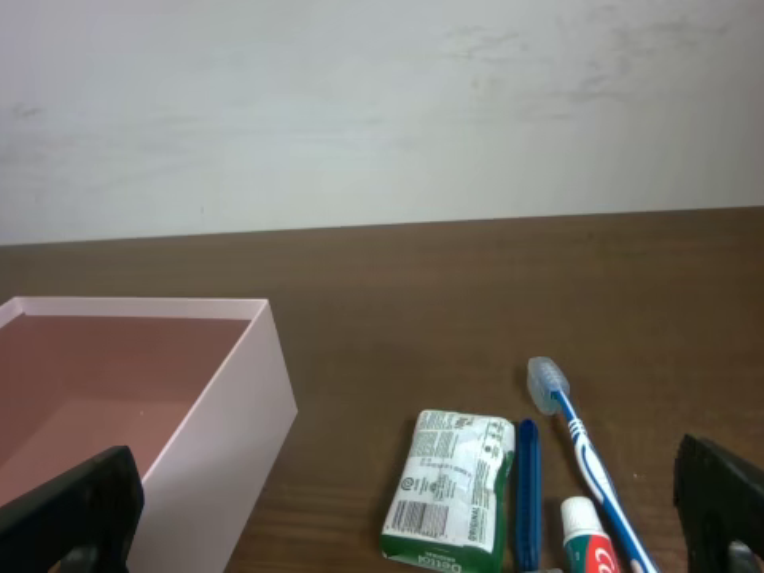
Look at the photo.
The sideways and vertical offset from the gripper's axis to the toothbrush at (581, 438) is 0.109 m to the right and 0.128 m down.
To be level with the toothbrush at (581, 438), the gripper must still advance 0.157 m.
